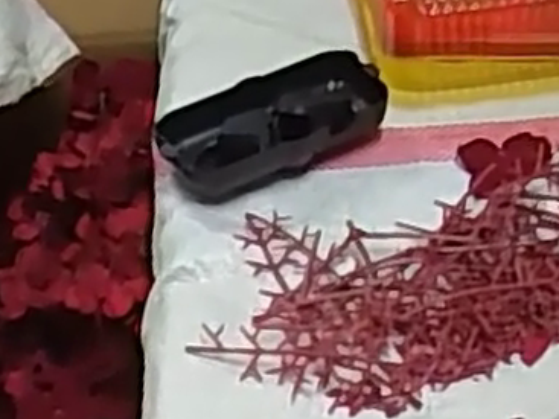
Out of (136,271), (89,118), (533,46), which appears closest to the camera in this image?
(533,46)

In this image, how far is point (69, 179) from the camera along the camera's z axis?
2.803 ft

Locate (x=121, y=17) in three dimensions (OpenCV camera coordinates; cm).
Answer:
(-14.4, -17.4, 100.0)

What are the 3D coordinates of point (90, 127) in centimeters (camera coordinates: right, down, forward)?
(-16.1, -7.0, 94.5)

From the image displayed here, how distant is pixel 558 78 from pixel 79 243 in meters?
0.391

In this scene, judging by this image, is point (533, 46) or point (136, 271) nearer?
point (533, 46)

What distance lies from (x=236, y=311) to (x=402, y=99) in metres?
0.158

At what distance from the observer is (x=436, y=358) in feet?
1.442

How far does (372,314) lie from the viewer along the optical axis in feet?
1.484

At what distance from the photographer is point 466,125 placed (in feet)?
1.769

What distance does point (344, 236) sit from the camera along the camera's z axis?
0.480m

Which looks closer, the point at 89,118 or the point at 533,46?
the point at 533,46

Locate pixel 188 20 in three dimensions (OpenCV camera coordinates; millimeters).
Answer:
(-51, -106, 617)

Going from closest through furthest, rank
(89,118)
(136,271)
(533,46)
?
(533,46) < (136,271) < (89,118)

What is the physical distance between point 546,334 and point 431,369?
0.050m

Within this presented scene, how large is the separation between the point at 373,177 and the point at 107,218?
36.1 cm

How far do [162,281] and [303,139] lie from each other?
9.2 centimetres

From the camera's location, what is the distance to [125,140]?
850 millimetres

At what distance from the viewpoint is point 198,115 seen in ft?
1.738

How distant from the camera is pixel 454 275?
463mm

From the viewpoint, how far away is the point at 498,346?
44.3 cm

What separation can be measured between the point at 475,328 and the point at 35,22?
576 millimetres
